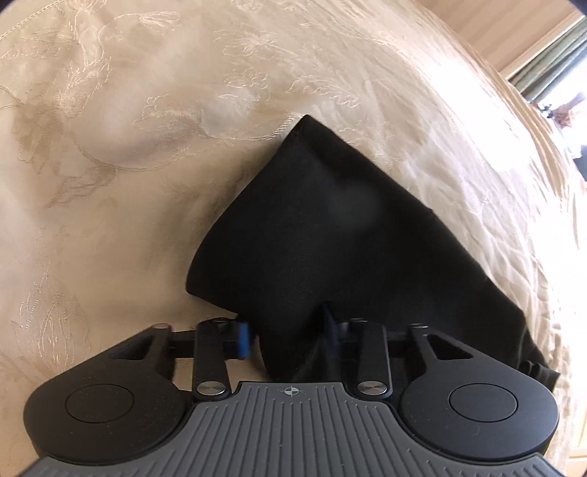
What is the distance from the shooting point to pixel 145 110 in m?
0.141

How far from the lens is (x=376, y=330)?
3.59 inches

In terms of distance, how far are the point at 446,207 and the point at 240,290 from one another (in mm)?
223

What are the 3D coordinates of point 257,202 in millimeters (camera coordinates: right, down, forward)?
(-17, -20, 137)

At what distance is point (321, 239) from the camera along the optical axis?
0.452 feet

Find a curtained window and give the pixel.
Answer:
(550, 73)

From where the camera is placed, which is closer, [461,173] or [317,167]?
[317,167]

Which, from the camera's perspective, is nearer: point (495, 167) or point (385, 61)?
point (385, 61)

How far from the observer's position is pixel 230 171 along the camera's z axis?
0.155 meters

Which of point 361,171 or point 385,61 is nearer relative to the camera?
point 361,171

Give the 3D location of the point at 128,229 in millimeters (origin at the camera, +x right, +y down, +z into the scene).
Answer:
(-87, -7, 127)

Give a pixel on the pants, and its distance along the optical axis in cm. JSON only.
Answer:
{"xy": [330, 219], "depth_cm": 14.3}

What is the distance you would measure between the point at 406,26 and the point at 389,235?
2.201 ft

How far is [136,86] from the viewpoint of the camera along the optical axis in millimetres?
140

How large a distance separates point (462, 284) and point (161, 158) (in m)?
0.216

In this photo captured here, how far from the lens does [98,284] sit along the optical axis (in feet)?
0.370

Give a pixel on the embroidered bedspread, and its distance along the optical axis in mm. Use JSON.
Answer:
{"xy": [146, 183], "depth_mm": 135}

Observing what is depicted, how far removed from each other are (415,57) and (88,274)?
0.582 metres

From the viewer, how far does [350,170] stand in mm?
157

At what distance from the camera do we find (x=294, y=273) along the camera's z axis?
13.0 centimetres
